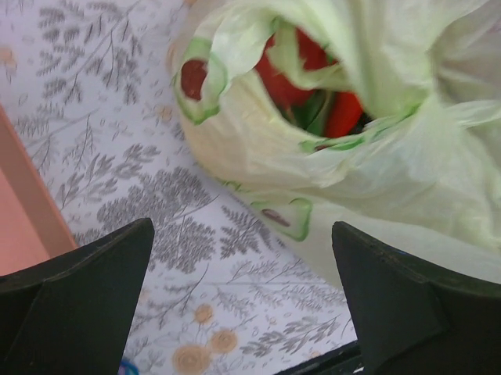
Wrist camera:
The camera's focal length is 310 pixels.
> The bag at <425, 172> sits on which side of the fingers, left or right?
Right.
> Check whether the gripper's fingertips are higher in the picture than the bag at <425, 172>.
No.
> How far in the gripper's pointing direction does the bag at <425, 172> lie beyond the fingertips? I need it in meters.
0.023 m.
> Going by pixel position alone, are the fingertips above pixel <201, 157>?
No.
